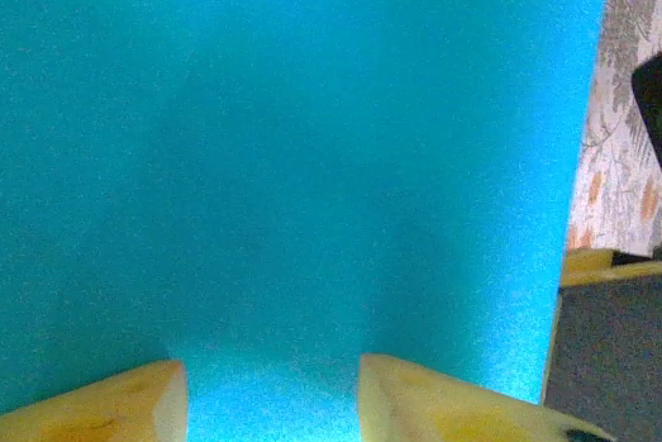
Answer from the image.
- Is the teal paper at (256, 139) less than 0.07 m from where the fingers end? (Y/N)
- Y
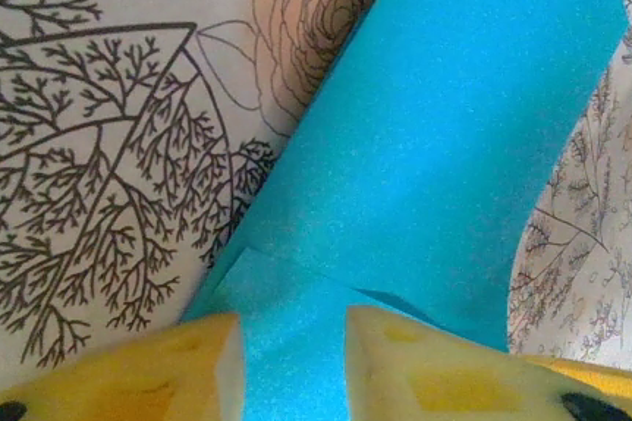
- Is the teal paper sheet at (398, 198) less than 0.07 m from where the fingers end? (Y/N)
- Y
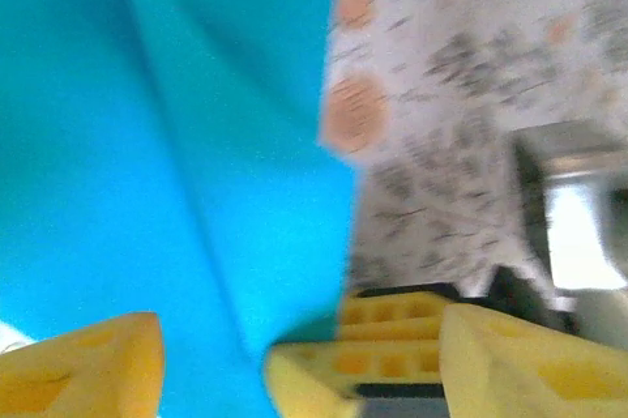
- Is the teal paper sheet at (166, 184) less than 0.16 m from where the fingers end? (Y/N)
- Y
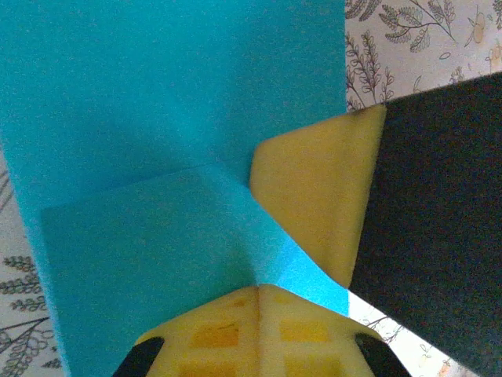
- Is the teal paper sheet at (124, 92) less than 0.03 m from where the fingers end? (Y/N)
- N
